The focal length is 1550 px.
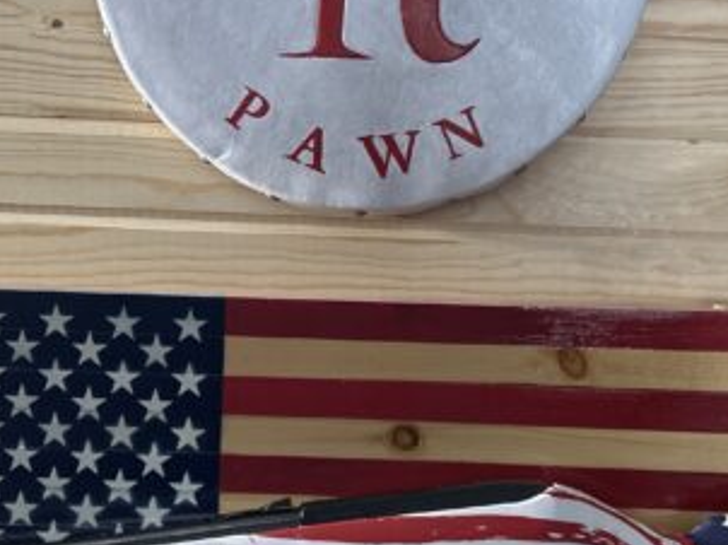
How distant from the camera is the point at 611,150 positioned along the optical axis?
149 cm

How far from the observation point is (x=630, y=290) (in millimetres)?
1500

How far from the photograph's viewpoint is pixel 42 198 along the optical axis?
150 cm

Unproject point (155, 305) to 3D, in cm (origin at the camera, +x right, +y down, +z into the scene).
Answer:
(-20, 3, 148)

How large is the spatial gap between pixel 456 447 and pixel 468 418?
0.10 ft

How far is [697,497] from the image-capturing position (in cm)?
149

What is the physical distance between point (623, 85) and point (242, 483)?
0.53m

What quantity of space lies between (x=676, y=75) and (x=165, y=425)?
0.59 meters

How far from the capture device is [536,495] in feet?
4.50

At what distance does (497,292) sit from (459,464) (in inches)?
6.7

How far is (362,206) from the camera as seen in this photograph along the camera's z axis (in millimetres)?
1457

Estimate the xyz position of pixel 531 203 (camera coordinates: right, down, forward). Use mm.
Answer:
(161, -66, 1492)

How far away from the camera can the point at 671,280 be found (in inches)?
59.1

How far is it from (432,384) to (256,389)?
17 centimetres

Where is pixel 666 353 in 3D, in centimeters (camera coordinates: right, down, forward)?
(29, 8, 148)

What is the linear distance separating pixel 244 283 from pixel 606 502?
0.40 m

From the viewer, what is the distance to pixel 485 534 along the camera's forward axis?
1357 mm

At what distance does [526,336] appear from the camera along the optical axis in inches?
58.4
